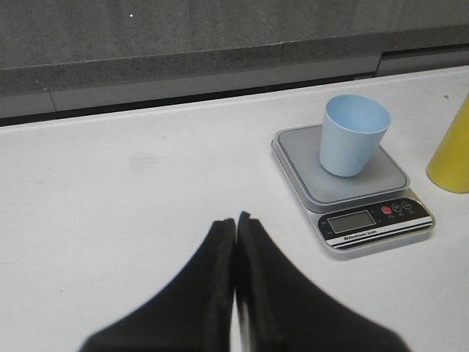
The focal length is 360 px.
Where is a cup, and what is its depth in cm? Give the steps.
Location: (357, 121)
Opposite edges: (347, 176), (360, 96)
Span in the image = √((360 − 347)² + (176 − 96)²) = 81 px
Physical span ≈ 10.0 cm
Depth = focal length × physical span ÷ span in the image = 360 × 10.0 ÷ 81 = 44.4 cm
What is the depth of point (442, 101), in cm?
66.1
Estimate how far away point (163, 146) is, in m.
0.547
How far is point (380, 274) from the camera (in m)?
0.400
